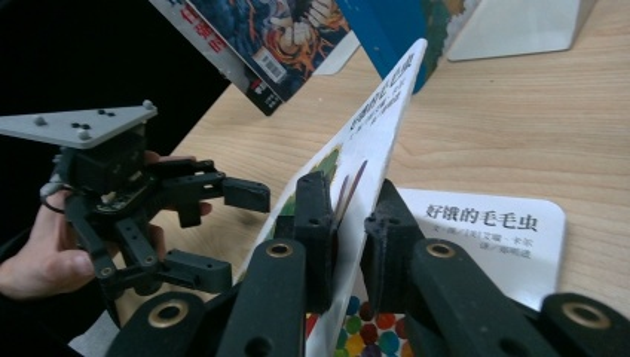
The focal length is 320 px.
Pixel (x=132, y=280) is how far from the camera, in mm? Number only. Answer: 193
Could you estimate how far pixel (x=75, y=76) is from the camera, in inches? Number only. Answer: 23.8
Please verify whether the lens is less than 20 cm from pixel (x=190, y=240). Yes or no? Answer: No.
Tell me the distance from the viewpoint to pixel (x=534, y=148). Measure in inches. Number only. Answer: 6.7
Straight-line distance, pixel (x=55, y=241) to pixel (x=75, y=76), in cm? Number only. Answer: 51.6
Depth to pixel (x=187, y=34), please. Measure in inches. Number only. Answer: 13.3
